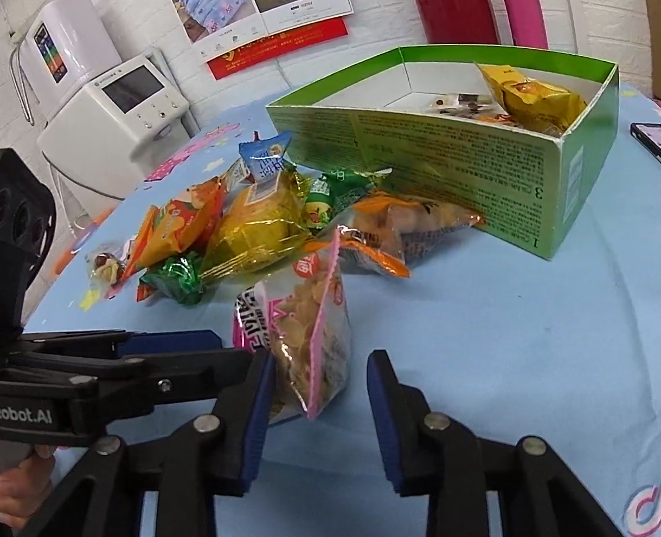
What's the straight distance from the spot at <213, 200> over to the pink snack packet at <302, 336> (millimetres)?
=> ~146mm
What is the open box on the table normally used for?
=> Holding or packaging items
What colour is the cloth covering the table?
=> Light blue
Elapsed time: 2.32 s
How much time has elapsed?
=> 2.32 s
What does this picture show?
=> A black gripper reaches toward a pile of colourful snack packets beside an open box on a cloth-covered table.
What depth would a depth sensor at the camera report for the yellow packet at <253, 217> (millimetres)?
=> ~195mm
Which is nearer to us in this shot, the spot at <428, 464> or the spot at <438, 141>?
=> the spot at <428, 464>
Say which is more distant from the camera: the white appliance at <117, 108> or the green box at <443, 151>.
=> the white appliance
